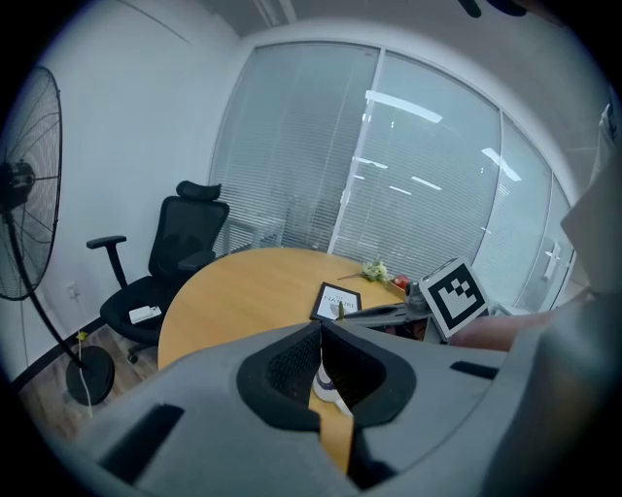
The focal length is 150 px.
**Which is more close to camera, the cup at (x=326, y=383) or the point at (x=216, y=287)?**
The cup at (x=326, y=383) is closer.

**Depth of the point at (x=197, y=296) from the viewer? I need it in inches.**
Close to 12.4 inches.

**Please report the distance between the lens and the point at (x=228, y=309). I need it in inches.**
Somewhere near 12.5 inches.

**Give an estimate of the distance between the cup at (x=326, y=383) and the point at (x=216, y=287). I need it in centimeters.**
approx 37.1 centimeters

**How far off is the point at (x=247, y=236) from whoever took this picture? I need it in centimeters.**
Looks like 103.1 centimeters.

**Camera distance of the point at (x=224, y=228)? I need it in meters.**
1.045 meters, roughly.

